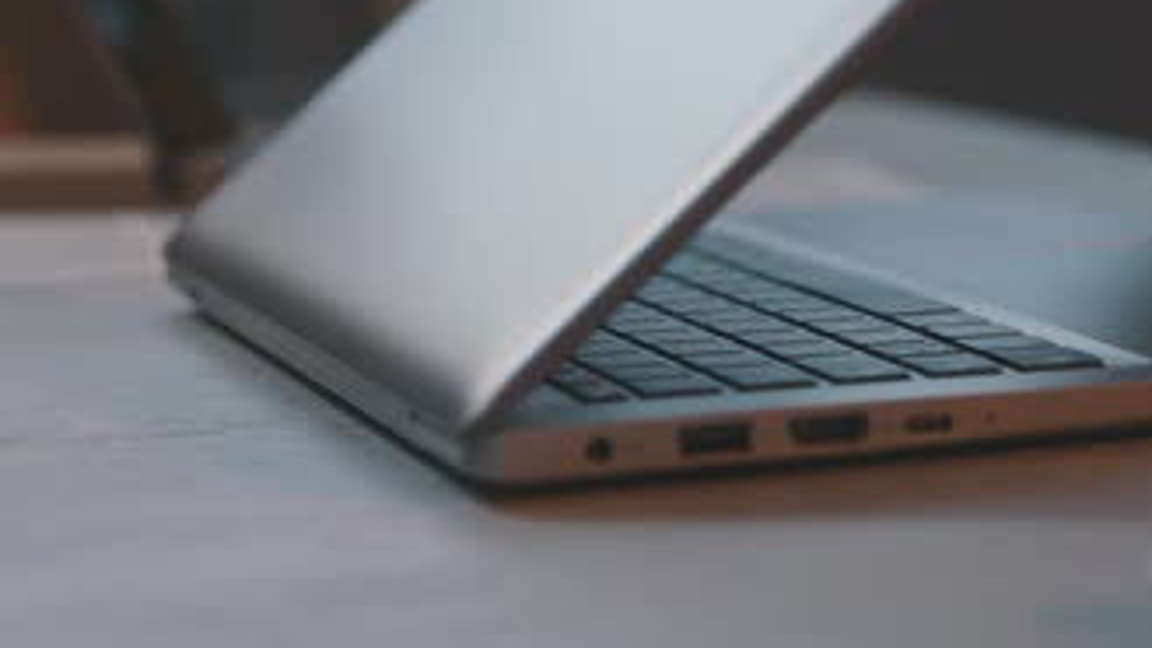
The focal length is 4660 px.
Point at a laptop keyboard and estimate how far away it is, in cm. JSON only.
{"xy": [789, 334], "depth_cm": 93.1}
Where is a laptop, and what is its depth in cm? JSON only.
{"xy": [705, 50], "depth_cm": 91.2}
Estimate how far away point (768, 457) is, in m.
0.867
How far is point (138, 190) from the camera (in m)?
1.329
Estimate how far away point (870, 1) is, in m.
0.876
